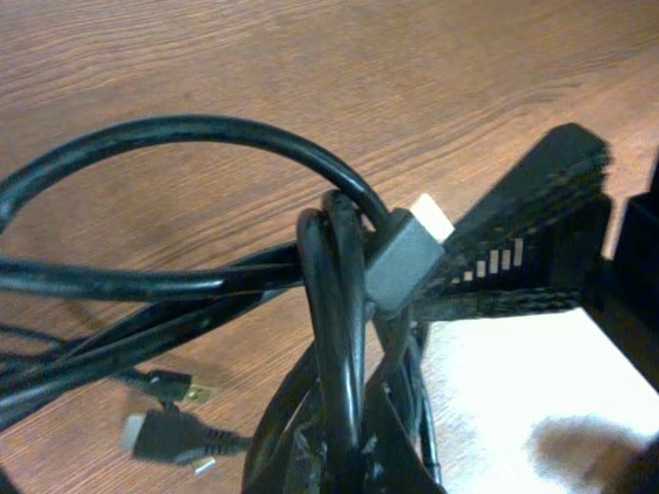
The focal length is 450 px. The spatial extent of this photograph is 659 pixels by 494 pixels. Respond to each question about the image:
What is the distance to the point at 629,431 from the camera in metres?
0.365

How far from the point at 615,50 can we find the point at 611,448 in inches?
17.61

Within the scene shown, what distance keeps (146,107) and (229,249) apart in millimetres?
126

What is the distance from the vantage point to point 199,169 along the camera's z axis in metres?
0.337

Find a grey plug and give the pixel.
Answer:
(401, 254)

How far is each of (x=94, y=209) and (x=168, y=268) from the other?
0.064m

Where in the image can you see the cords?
[190,137]

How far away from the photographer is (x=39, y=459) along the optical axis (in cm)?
26.1

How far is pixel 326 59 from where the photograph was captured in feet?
1.300

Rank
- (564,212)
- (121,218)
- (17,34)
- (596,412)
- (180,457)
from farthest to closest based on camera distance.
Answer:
(596,412), (17,34), (121,218), (180,457), (564,212)

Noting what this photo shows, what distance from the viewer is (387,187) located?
373 millimetres

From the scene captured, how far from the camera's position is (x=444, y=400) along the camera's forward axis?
0.331 metres

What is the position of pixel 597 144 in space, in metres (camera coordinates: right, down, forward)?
(0.076, -0.029, 0.121)

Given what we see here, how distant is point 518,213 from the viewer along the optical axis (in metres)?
0.127

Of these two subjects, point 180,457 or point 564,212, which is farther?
point 180,457

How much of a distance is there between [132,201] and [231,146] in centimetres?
8.3

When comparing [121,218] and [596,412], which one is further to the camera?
[596,412]

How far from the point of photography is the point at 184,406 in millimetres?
285

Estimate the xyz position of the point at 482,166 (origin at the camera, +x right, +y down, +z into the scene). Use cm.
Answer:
(14.2, -7.4, 40.5)
